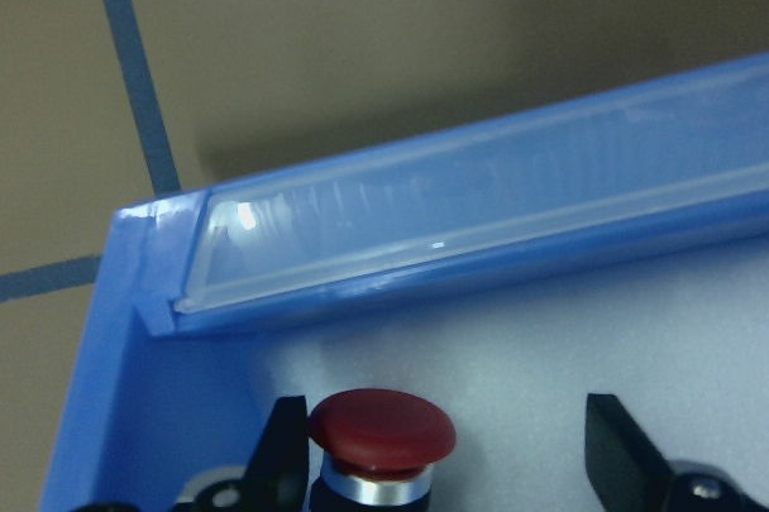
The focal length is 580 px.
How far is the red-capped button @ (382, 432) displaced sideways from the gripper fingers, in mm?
left: 16 mm
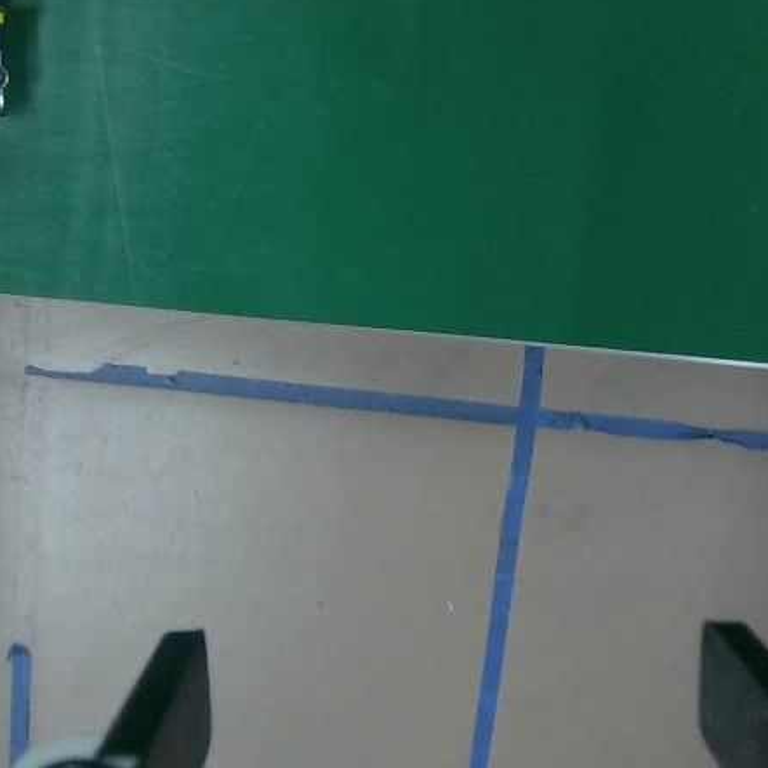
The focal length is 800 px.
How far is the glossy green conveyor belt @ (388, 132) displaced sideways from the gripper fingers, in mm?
left: 13 mm
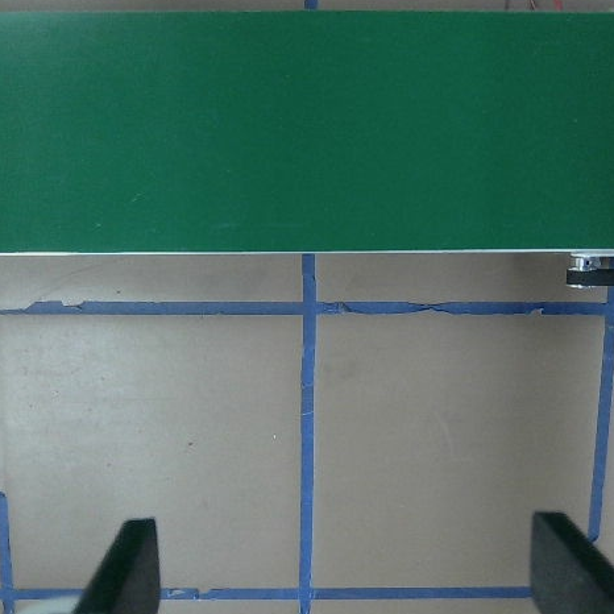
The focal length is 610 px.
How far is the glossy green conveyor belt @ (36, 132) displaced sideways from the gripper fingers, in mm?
left: 176 mm
